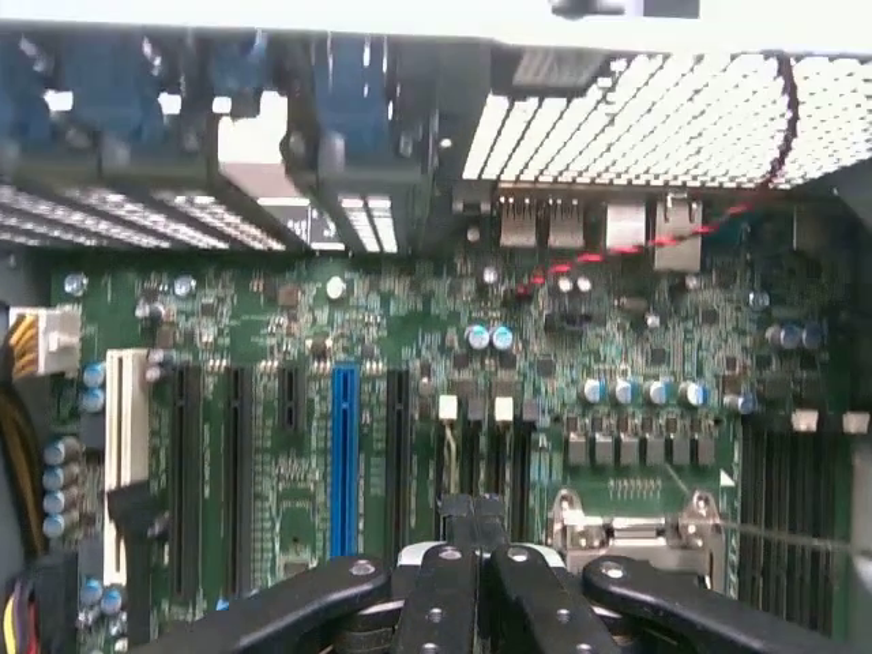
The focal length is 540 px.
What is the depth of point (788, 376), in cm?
21.8
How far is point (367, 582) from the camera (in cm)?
9.0
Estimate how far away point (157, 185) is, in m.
0.11
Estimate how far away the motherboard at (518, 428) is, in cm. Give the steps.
Physical size ≈ 27.7 cm
Edges: (84, 452), (805, 413)
Size in the image = √((805 - 84)² + (452 - 413)²) = 722 px
Depth = focal length × physical size / size in the image = 540 × 27.7 / 722 = 20.7 cm
